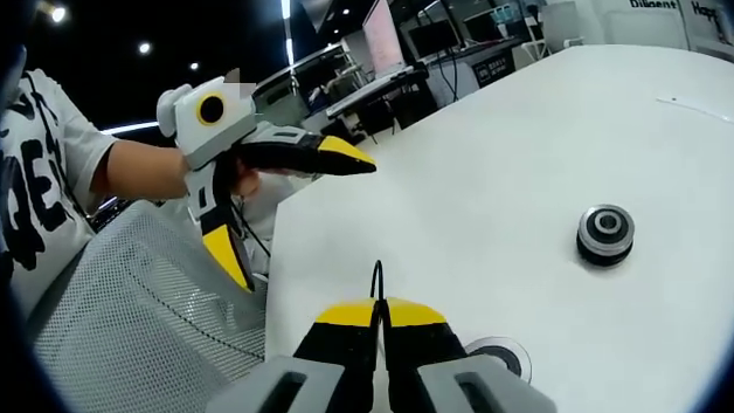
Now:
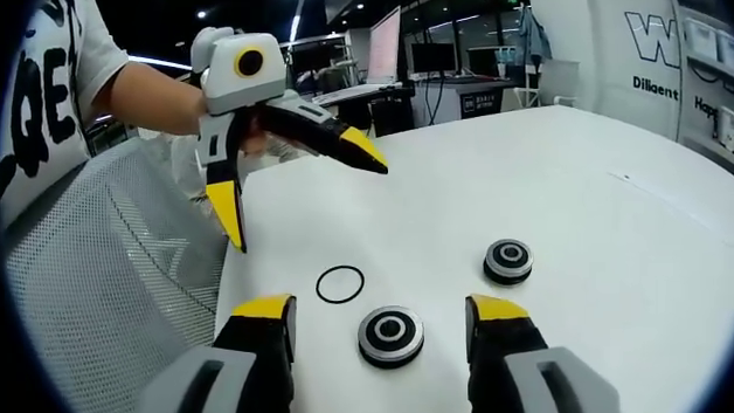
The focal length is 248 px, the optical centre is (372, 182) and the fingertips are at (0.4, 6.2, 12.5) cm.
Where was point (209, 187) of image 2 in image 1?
[206, 238]
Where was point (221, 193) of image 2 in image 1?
[217, 241]
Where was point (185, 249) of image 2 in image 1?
[217, 303]
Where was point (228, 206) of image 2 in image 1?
[227, 251]
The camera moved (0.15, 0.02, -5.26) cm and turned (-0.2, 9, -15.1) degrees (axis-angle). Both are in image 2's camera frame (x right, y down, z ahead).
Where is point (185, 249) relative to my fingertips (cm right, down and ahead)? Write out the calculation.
In image 1: (217, 303)
Lens distortion: noticeable, but triangulation still works here
Corrected for the turn = (217, 303) rotated by (0.2, -9, 15.1) degrees = (126, 262)
Shift in x = 126 − 185 = -59 px
Pixels from centre = 126 − 372 = -246 px
Depth = (focal length × move right − pixels from centre × move ahead) / shift = (248 × 0.15 − (-246) × (-5.26)) / (-59) = (37.2 − 1293.96) / (-59) = -1256.76 / (-59) = 21.3 cm
Right of the camera ≈ -21.0 cm
Down from the camera ≈ 7.5 cm
Offset = (right, down, depth) − fingertips = (-21.0, 7.5, 21.3) − (0.4, 6.2, 12.5) = (-21.4, 1.3, 8.8) cm
Between the fingers? no
